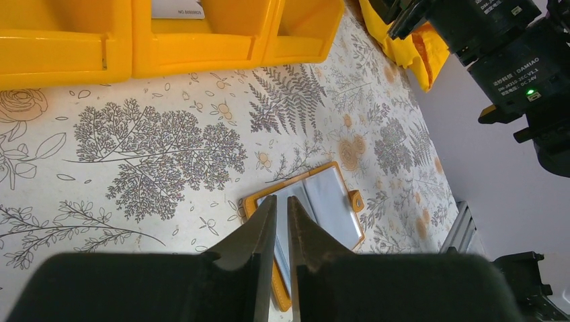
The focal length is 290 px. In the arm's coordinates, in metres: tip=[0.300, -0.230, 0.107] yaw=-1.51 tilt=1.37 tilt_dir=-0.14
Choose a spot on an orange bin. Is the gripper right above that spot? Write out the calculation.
Orange bin: pixel (66, 45)
Where the gripper would land: (192, 227)
Error right in the image ≈ -0.105 m
Error up in the image ≈ 0.073 m
Image right, in the arm's axes = (cos(yaw), sin(yaw)) = (cos(-1.51), sin(-1.51)) = (0.061, -0.998)
Image up, in the arm's axes = (-sin(yaw), cos(yaw)) = (0.998, 0.061)
Move = error right × image right + error up × image up = -0.105 × (0.061, -0.998) + 0.073 × (0.998, 0.061) = (0.066, 0.109) m
Target = tip + move = (0.300, -0.230) + (0.066, 0.109) = (0.366, -0.121) m
Length of the move = √(0.066² + 0.109²) = 0.127 m
Lined up (within 0.02 m)? 0.127 ≥ 0.02, so no
